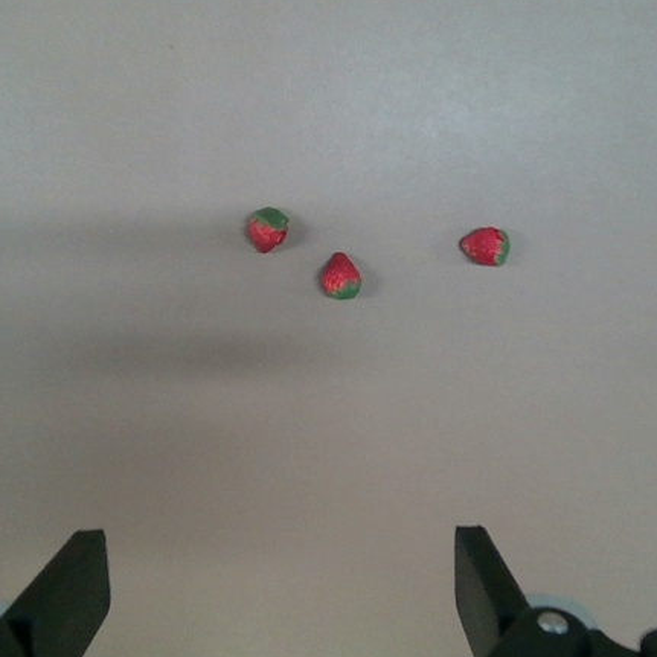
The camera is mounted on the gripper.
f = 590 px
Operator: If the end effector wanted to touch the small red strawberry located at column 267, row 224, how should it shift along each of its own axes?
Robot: left: 2.8 cm, up: 10.1 cm and forward: 31.3 cm
